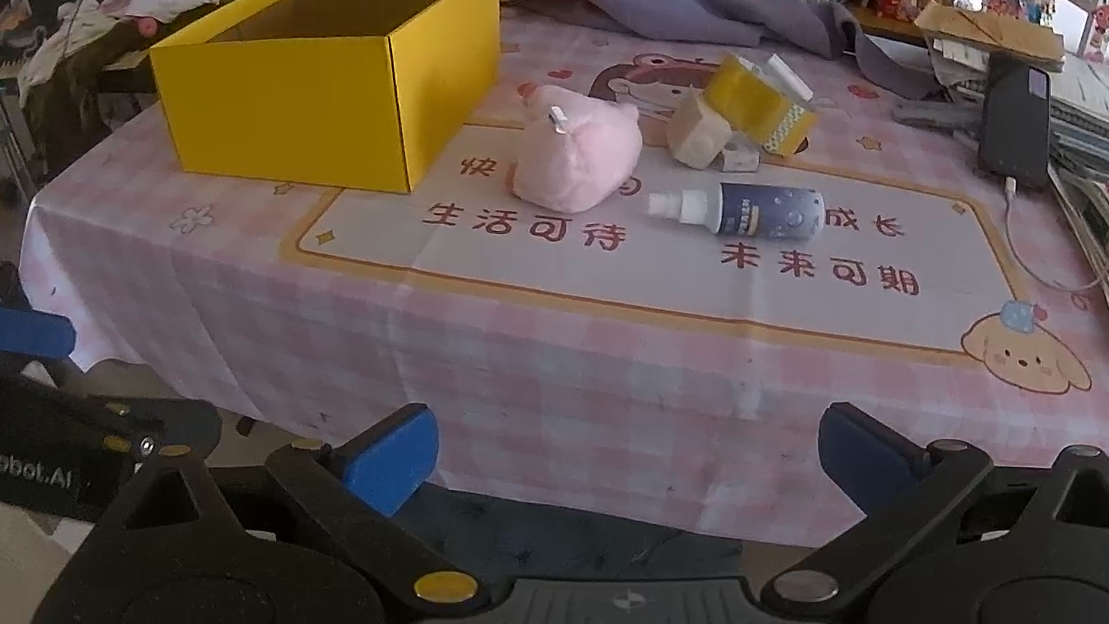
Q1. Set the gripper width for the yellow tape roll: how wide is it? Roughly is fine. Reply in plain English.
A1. It's about 0.04 m across.

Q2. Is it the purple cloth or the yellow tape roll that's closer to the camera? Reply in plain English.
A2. Should be the yellow tape roll.

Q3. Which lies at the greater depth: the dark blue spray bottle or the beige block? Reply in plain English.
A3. I'd go with the beige block.

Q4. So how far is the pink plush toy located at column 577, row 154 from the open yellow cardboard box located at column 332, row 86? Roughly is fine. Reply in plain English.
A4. I get 0.17 m.

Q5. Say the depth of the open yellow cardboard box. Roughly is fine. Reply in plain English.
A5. Approximately 0.36 m.

